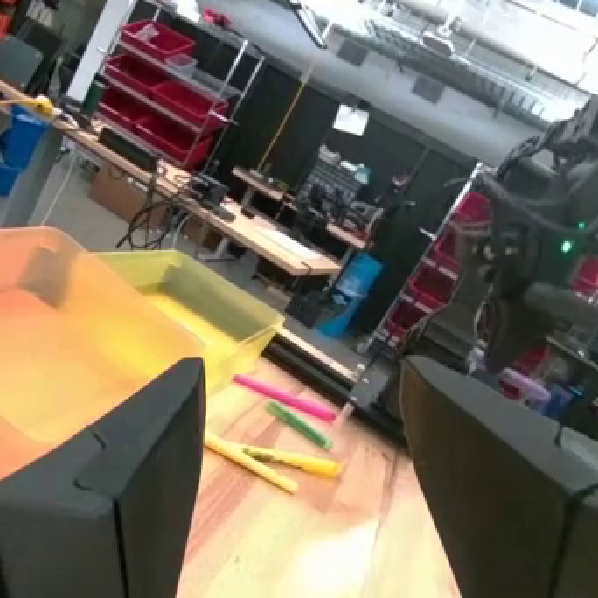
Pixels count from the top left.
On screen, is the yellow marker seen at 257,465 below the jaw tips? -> yes
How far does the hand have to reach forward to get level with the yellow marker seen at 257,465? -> approximately 32.0 centimetres
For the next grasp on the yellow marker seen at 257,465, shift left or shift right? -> left
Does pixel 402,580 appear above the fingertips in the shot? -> no
